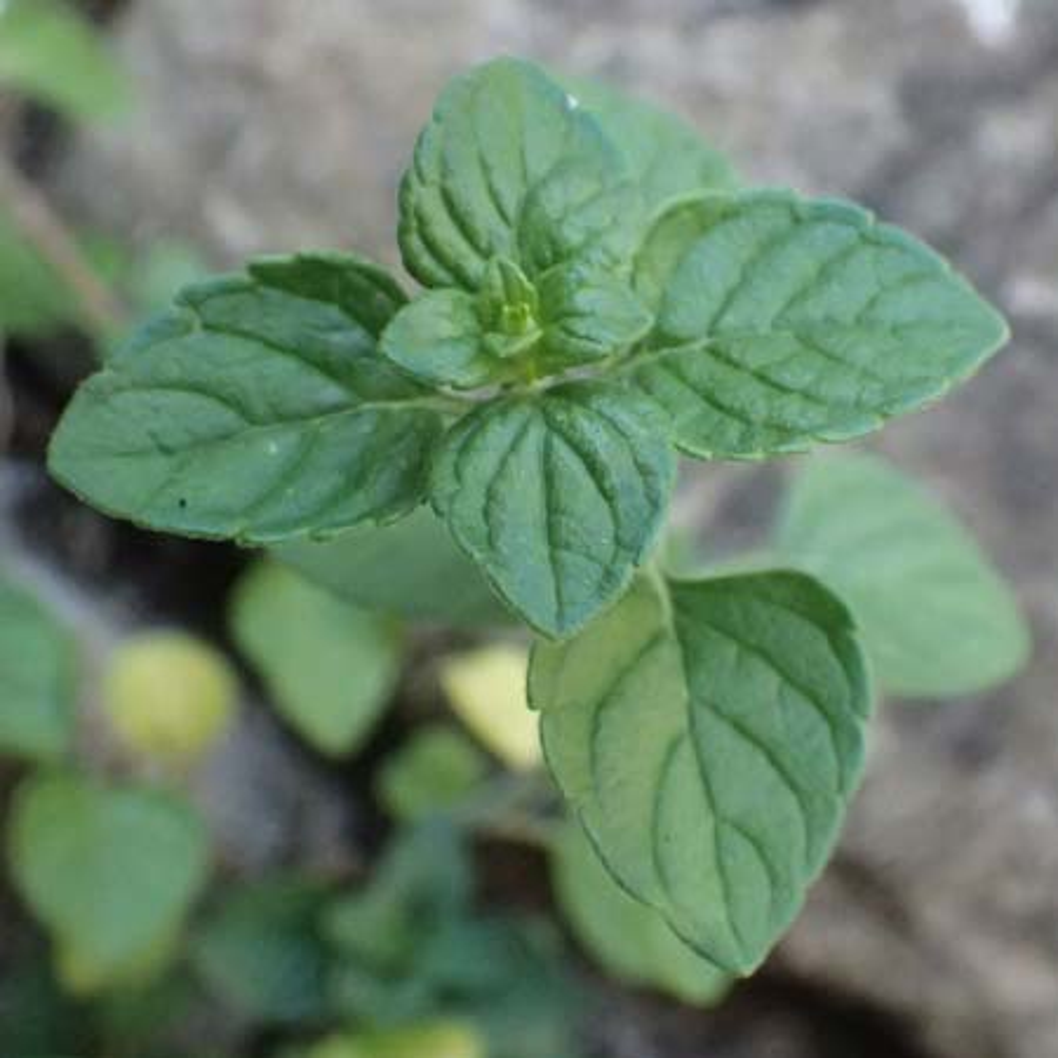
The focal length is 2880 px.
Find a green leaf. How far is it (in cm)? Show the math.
Location: (708, 746)
Edge pixels: (699, 581), (722, 967)
Size in the image = sqrt((722 - 699)**2 + (967 - 581)**2) = 387 px
Actual size ~ 2.1 cm
Depth = focal length * actual size / size in the image = 2880 * 2.1 / 387 = 15.6 cm
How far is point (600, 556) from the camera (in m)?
0.143
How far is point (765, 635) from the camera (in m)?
0.158
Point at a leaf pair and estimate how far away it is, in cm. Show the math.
Location: (511, 327)
Edge pixels: (52, 447), (948, 271)
Size in the image = sqrt((948 - 52)**2 + (447 - 271)**2) = 913 px
Actual size ~ 4.9 cm
Depth = focal length * actual size / size in the image = 2880 * 4.9 / 913 = 15.5 cm
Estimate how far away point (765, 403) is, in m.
0.149
